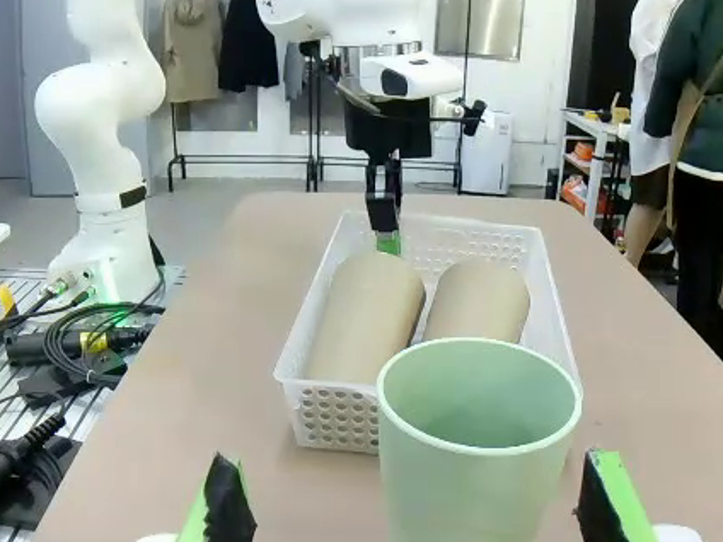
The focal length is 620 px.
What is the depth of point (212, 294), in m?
0.693
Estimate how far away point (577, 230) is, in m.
0.947
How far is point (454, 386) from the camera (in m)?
0.290
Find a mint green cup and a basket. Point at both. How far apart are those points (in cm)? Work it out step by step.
Mint green cup: at (478, 415), depth ~ 29.6 cm
Basket: at (335, 415), depth ~ 42.5 cm
Difference across the image ~ 9.0 cm
Depth difference = 42.5 - 29.6 = 12.9 cm
Straight-line distance = sqrt(difference across the image**2 + depth difference**2) = sqrt(9.0**2 + 12.9**2) = 15.7 cm
